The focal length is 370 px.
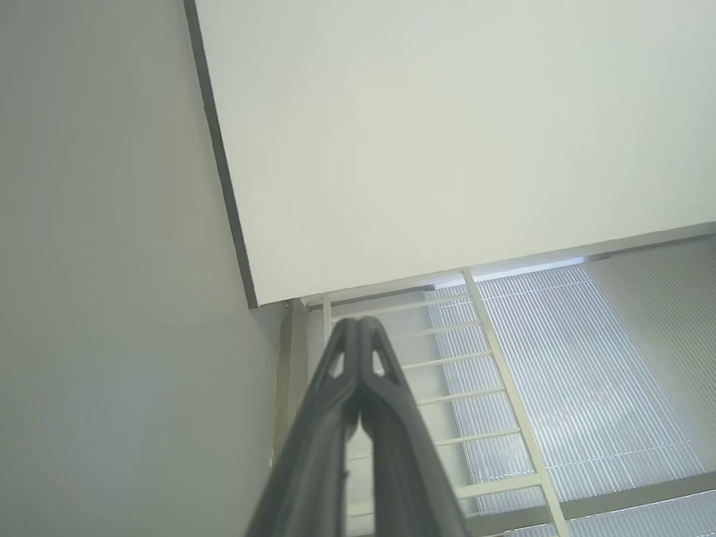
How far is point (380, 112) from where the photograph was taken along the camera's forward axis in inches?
42.83

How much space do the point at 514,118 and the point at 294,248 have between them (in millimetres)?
810

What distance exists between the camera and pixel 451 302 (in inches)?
66.78

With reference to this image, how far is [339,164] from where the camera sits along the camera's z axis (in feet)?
3.889

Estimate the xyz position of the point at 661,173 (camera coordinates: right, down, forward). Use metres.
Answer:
(0.988, -0.310, 1.154)

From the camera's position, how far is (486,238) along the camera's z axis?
1.313 m

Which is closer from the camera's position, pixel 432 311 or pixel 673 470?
pixel 673 470

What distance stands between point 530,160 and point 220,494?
4.370 feet

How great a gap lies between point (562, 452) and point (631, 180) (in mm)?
956

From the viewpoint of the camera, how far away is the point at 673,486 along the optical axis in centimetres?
113.9

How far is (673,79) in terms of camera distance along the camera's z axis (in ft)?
3.518

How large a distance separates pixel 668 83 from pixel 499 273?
3.047 feet

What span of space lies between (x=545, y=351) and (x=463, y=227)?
0.656 meters

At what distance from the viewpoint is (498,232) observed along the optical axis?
1302mm

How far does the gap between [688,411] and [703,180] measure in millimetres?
802

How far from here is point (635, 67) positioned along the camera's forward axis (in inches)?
41.95

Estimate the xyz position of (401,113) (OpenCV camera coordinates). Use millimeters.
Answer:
(128, -457, 1087)

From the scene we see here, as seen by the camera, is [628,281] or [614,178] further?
[628,281]

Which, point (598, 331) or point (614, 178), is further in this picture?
point (598, 331)

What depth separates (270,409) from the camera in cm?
145.2

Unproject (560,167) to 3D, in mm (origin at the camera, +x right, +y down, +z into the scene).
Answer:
(661, -328, 1186)
